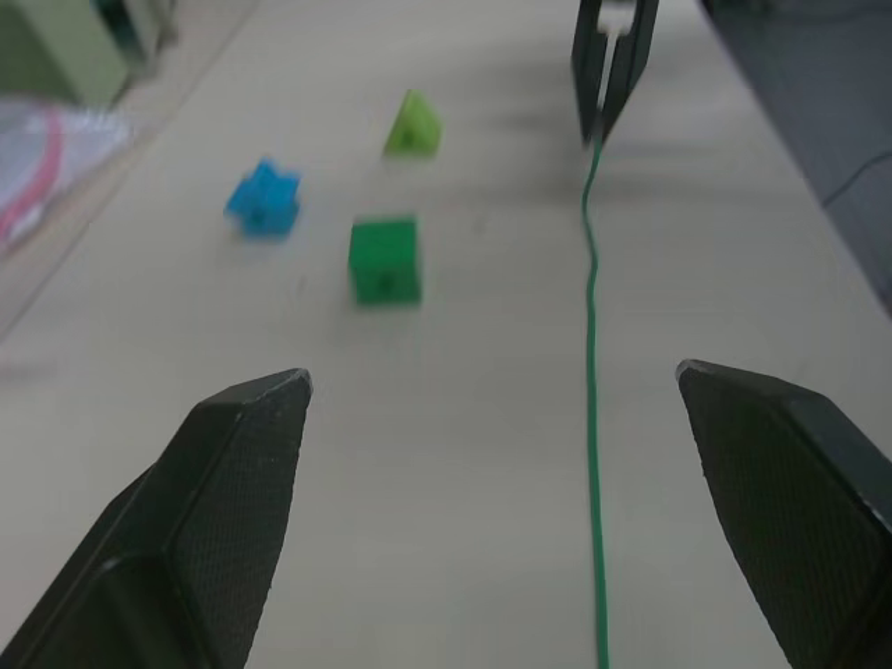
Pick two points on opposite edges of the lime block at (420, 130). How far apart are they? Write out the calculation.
True size ≈ 2.7 cm
Opposite edges: (395, 120), (439, 138)
Apparent size = √((439 - 395)² + (138 - 120)²) = 48 px
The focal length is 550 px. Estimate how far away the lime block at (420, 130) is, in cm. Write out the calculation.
Depth = focal length · true size / apparent size = 550 · 2.7 / 48 = 30.9 cm
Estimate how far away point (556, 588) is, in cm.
16.4
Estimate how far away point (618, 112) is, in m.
0.283
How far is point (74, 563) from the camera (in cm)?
5.6
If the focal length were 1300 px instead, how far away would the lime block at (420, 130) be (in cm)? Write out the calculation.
Depth = focal length · true size / apparent size = 1300 · 2.7 / 48 = 73.1 cm
